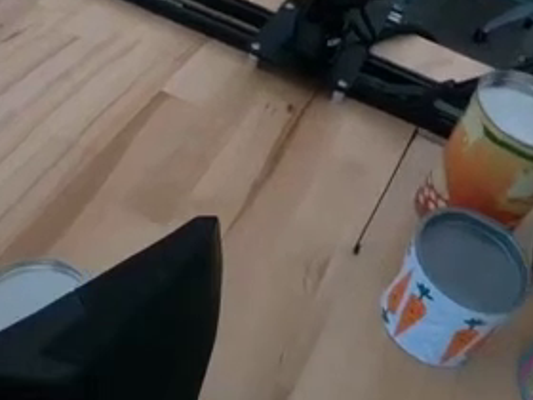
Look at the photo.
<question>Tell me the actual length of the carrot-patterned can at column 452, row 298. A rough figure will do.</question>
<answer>I make the carrot-patterned can at column 452, row 298 about 8 centimetres.</answer>
